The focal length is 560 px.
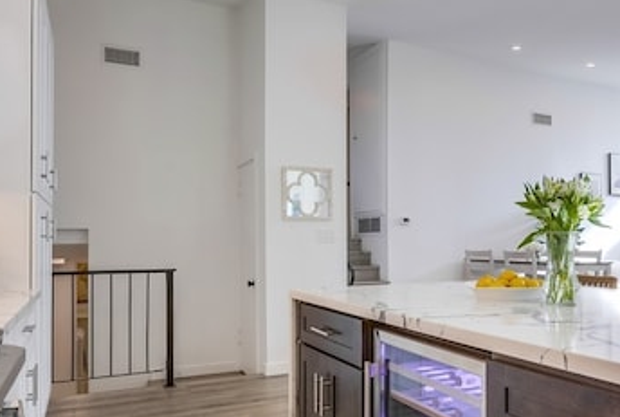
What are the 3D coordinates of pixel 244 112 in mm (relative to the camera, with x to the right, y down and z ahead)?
(-581, -862, 5292)

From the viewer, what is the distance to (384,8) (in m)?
5.38

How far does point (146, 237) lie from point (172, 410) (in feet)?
5.59

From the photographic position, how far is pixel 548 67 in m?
7.04

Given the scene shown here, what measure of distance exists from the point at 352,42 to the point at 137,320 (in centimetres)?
380

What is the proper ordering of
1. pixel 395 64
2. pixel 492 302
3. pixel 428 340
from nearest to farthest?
pixel 428 340 < pixel 492 302 < pixel 395 64

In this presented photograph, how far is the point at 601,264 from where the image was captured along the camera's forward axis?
6140 mm

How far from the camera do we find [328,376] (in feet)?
7.05

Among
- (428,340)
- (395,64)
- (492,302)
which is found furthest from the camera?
(395,64)

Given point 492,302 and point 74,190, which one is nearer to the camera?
point 492,302

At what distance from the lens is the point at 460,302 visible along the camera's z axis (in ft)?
6.39

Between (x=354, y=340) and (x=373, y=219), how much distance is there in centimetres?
459

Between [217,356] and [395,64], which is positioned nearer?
[217,356]

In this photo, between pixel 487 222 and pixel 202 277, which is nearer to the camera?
pixel 202 277

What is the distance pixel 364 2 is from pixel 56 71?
8.82ft

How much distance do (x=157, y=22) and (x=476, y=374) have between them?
15.3 feet

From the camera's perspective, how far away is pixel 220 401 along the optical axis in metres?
4.01

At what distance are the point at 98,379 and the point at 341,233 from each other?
2378mm

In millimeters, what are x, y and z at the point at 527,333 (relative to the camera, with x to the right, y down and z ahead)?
(522, 299, 1286)

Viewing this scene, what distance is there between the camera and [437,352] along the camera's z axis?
4.91ft

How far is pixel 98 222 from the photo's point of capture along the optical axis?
192 inches

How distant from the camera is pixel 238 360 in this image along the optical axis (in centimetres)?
516

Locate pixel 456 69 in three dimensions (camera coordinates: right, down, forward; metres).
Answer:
(1.80, -1.67, 6.78)
